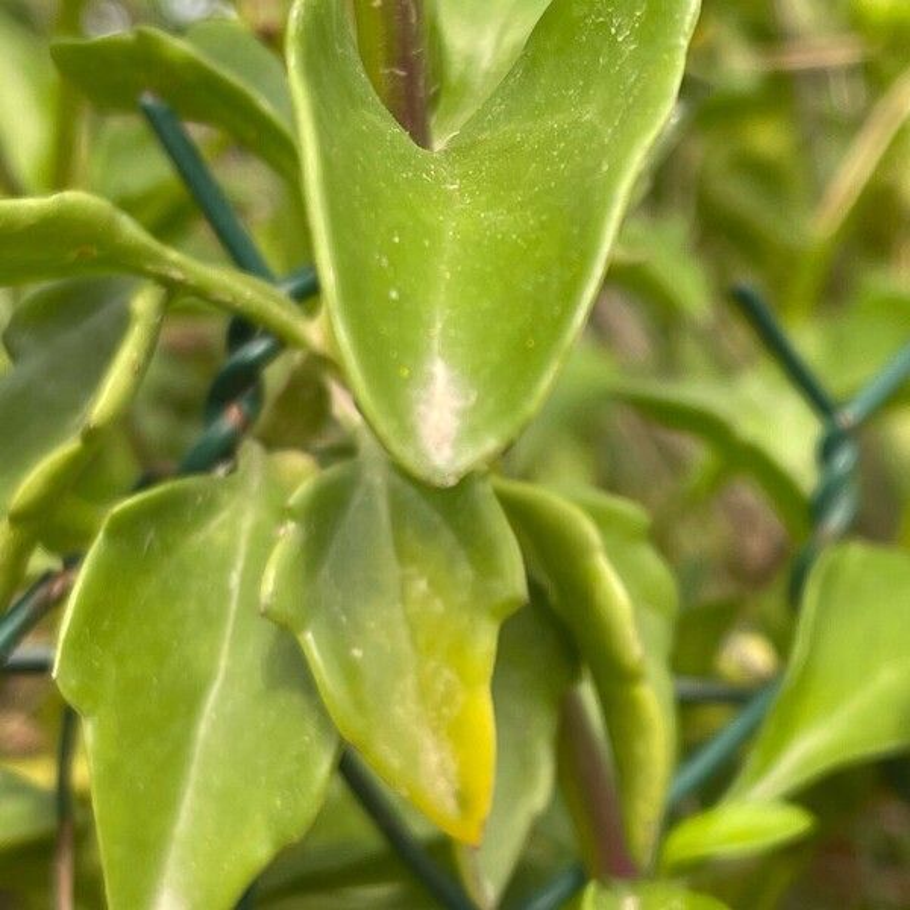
Along the camera's viewing axis, the plant stem seen at <592, 793> is 0.13 meters out.
